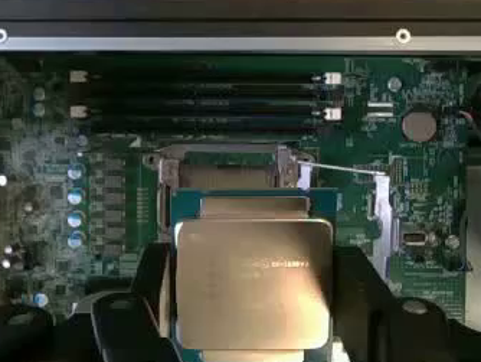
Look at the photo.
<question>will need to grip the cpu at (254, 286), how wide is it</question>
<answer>approximately 37mm</answer>
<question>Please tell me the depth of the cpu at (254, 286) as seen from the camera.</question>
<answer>approximately 137mm</answer>
